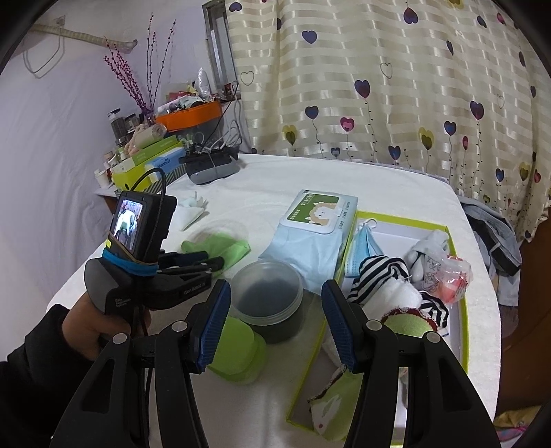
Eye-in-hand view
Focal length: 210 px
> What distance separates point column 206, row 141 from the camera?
I'd say 83.7 cm.
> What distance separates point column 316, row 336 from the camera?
I'd say 19.8 cm.
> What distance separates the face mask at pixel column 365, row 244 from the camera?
I'd say 24.3 cm.
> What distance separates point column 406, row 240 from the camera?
I'd say 27.3 cm.
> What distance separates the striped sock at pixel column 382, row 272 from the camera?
I'd say 19.3 cm.
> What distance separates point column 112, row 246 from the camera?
I'd say 16.6 cm.
